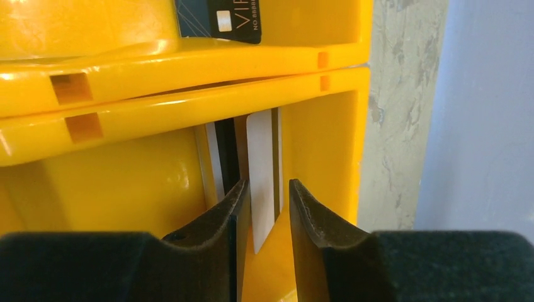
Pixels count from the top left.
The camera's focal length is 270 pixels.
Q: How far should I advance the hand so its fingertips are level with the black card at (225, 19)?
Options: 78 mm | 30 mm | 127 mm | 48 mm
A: 78 mm
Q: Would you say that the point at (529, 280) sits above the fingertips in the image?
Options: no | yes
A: no
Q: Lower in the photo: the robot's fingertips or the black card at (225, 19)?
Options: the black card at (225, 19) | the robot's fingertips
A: the robot's fingertips
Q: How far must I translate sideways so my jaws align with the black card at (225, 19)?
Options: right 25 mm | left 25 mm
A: left 25 mm
